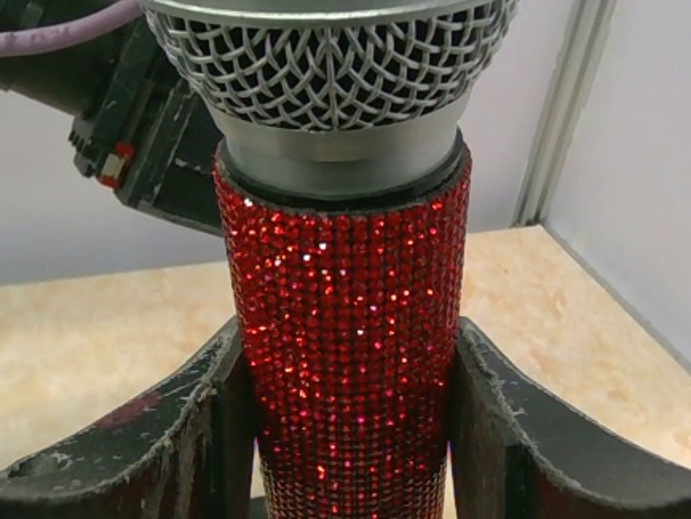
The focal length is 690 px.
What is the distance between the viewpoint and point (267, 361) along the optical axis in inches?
4.31

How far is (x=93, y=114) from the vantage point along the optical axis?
0.961 feet

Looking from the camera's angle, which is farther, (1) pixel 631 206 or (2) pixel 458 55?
(1) pixel 631 206

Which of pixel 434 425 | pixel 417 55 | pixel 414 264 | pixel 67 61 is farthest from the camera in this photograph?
pixel 67 61

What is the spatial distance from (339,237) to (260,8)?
3.2cm

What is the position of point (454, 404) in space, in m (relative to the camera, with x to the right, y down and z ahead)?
(0.020, 0.027, 0.127)

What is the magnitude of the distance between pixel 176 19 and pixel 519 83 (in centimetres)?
73.5

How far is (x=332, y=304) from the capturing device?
97 millimetres

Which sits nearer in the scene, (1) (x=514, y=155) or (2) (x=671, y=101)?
(2) (x=671, y=101)

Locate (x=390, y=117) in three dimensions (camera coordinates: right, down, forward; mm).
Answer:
(5, -17, 81)

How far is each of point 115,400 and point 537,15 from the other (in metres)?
0.556

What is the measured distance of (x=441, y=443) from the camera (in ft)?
0.405

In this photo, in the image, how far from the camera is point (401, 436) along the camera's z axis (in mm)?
114

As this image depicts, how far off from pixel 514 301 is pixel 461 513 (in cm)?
59.1

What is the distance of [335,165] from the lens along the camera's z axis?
0.086 meters

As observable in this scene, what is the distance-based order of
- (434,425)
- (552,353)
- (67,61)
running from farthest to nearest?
1. (552,353)
2. (67,61)
3. (434,425)

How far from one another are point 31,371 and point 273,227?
519 mm

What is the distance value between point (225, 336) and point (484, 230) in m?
0.774

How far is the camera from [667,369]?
2.090 feet

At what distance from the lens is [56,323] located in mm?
593

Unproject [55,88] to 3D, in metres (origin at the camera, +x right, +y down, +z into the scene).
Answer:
(-0.119, -0.071, 0.287)

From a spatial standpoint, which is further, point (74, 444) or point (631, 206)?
point (631, 206)

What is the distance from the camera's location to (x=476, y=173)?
81.4 cm
